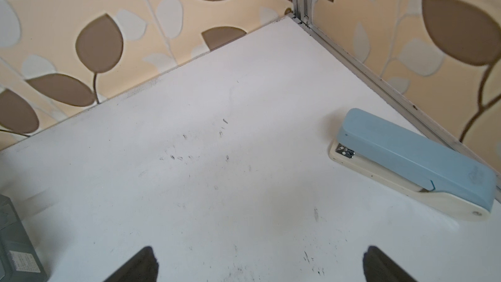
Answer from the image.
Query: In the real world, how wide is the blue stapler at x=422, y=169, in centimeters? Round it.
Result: 6 cm
